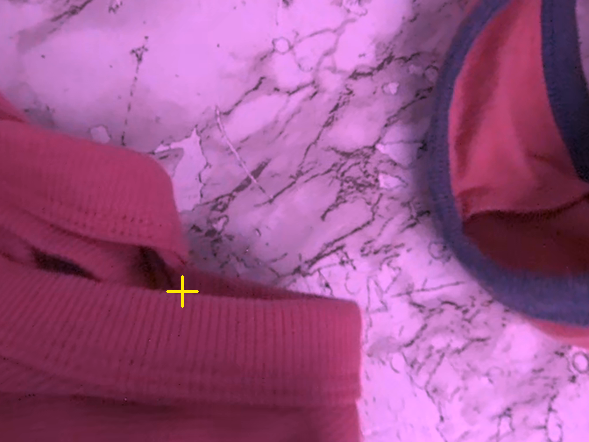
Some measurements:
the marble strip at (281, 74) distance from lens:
0.172 m
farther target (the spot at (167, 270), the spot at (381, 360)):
the spot at (381, 360)
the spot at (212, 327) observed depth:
0.124 m
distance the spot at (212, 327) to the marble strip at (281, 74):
0.079 m
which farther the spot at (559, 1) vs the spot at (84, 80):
the spot at (559, 1)
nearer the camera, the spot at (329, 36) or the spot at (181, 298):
the spot at (181, 298)
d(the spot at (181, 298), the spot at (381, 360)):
0.065 m
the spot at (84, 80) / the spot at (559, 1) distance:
0.146 m
